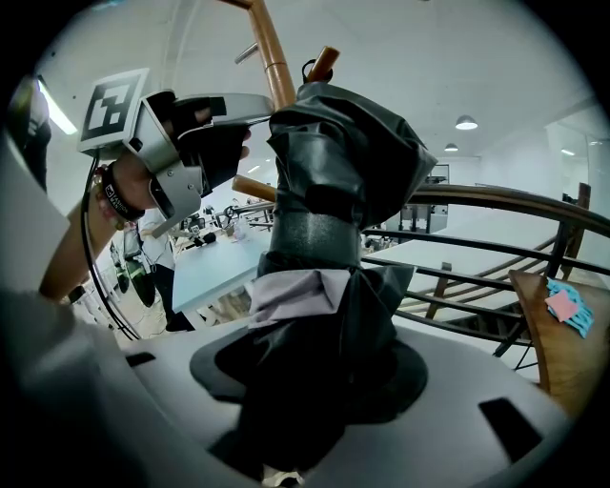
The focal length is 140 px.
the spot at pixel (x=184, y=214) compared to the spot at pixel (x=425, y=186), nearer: spot at pixel (x=184, y=214)
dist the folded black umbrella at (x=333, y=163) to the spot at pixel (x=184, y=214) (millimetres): 133
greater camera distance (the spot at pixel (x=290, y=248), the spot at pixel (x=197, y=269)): spot at pixel (x=197, y=269)
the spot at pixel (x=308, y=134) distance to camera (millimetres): 89
